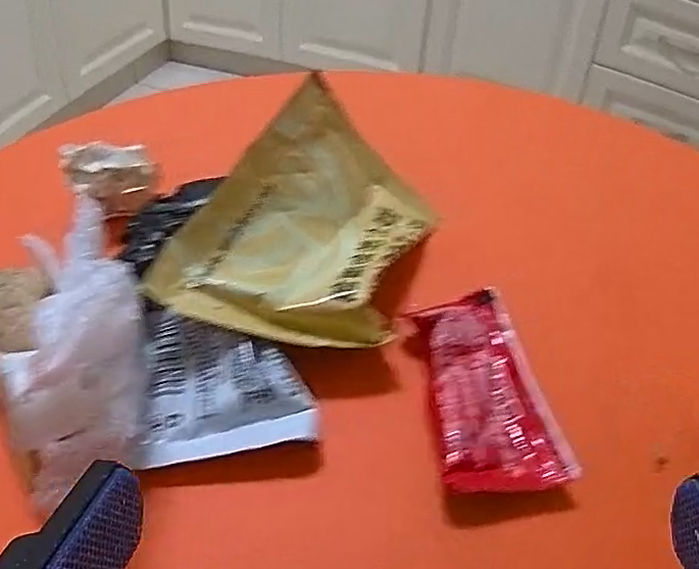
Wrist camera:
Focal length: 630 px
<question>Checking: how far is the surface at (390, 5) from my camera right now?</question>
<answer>About 4.7 feet</answer>
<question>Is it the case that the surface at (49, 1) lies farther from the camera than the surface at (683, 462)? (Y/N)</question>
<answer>Y</answer>
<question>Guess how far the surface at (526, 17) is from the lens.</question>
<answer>About 4.3 feet</answer>
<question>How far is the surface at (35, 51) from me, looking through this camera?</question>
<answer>About 4.3 feet</answer>
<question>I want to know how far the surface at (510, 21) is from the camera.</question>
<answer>About 4.4 feet</answer>
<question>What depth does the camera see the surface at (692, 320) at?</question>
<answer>About 0.9 feet</answer>
